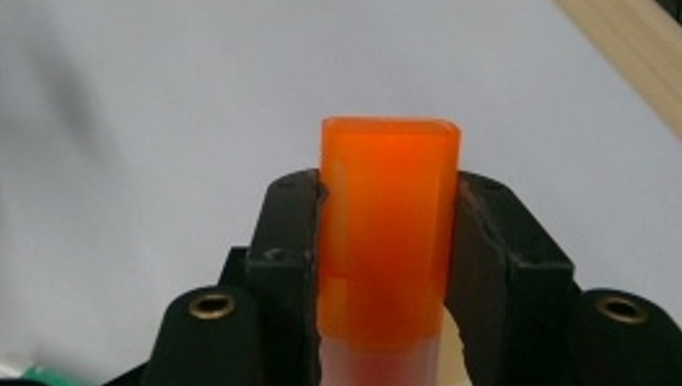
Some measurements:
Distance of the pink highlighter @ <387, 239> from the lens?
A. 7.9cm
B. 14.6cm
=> A
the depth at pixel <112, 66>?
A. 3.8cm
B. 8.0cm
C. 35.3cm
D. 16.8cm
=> C
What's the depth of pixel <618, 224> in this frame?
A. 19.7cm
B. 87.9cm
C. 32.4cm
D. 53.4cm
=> C
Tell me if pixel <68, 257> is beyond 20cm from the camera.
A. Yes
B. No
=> A
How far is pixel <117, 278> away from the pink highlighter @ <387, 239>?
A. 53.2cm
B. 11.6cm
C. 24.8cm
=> C
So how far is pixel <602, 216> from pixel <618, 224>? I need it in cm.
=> 0.9cm
